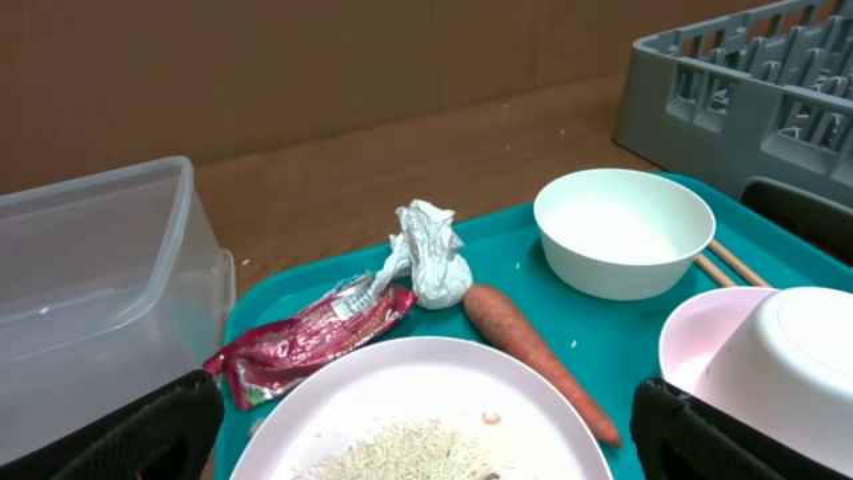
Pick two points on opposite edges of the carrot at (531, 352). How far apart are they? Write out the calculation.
Physical size ≈ 12.5 cm
Endpoints: (468, 290), (620, 441)
Size in the image = √((620 − 468)² + (441 − 290)²) = 214 px
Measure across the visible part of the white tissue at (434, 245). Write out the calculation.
Physical size ≈ 6.6 cm
Endpoints: (417, 301), (445, 211)
Size in the image = √((445 − 417)² + (301 − 211)²) = 94 px
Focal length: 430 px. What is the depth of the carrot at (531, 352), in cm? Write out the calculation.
Distance = focal length × physical size / size in the image = 430 × 12.5 / 214 = 25.1 cm
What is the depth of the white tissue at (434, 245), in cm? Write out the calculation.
Distance = focal length × physical size / size in the image = 430 × 6.6 / 94 = 30.2 cm
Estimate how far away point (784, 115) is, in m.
0.33
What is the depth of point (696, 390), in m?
0.22
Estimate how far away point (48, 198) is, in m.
0.32
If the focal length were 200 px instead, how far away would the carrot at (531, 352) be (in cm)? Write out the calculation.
Distance = focal length × physical size / size in the image = 200 × 12.5 / 214 = 11.7 cm
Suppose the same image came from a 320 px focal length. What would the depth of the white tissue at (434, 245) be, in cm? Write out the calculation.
Distance = focal length × physical size / size in the image = 320 × 6.6 / 94 = 22.5 cm
